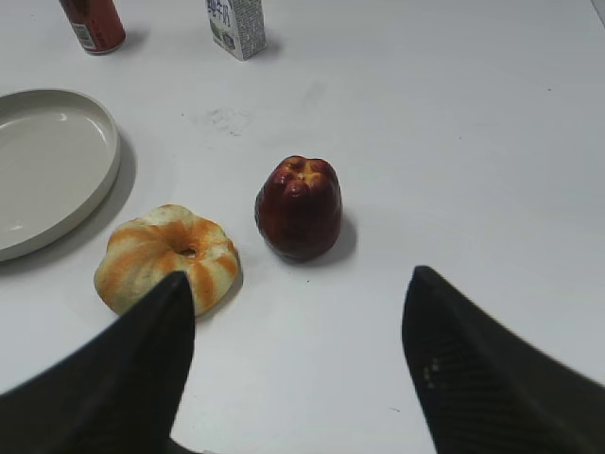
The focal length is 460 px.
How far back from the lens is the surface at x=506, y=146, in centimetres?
43.6cm from the camera.
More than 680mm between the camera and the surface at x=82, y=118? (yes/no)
no
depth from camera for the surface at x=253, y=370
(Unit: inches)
Maybe 13.1in.
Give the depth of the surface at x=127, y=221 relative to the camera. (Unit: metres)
I'd estimate 0.380m.
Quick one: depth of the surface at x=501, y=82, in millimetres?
The surface at x=501, y=82 sits about 487mm away.
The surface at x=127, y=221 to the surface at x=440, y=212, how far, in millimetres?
263mm or so.
